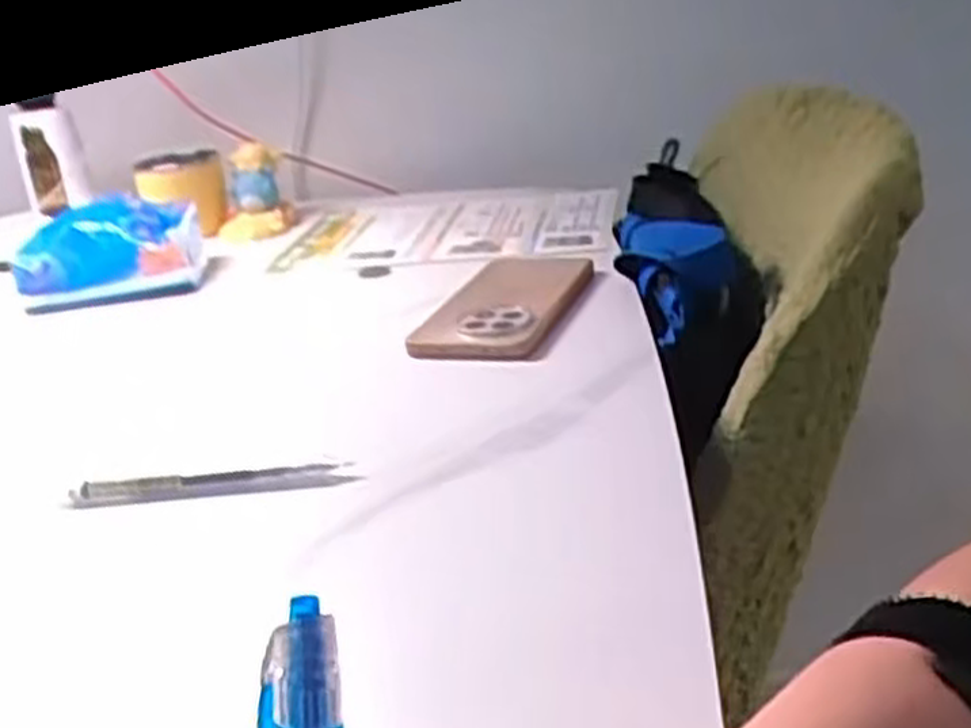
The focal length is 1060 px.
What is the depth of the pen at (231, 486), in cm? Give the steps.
Edge pixels: (68, 497), (351, 473)
Actual span across the view ≈ 13.2 cm
Apparent span = √((351 - 68)² + (497 - 473)²) = 284 px
Distance = focal length × actual span / apparent span = 1060 × 13.2 / 284 = 49.3 cm
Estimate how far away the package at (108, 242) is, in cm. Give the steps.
Edge pixels: (10, 264), (201, 235)
Actual span across the view ≈ 14.3 cm
Apparent span = √((201 - 10)² + (264 - 235)²) = 193 px
Distance = focal length × actual span / apparent span = 1060 × 14.3 / 193 = 78.5 cm
